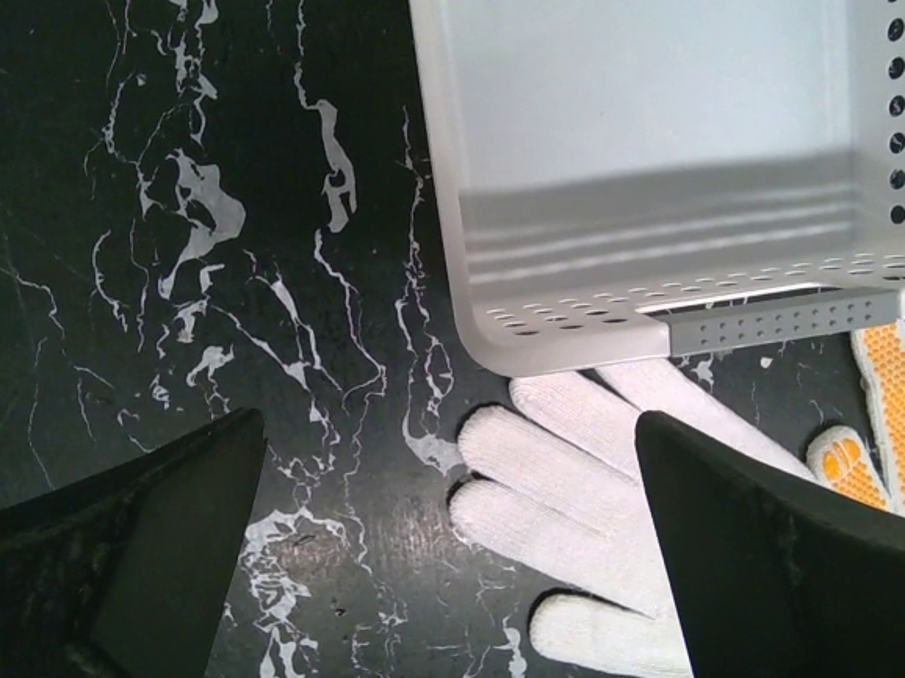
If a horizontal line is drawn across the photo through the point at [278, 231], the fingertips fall below it.
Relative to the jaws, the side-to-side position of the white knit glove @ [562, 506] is 5.0 cm right.
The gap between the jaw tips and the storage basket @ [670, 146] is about 18.1 cm.
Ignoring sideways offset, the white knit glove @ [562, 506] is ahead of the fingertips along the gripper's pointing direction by 4.2 cm.
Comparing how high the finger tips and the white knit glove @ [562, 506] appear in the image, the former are higher.
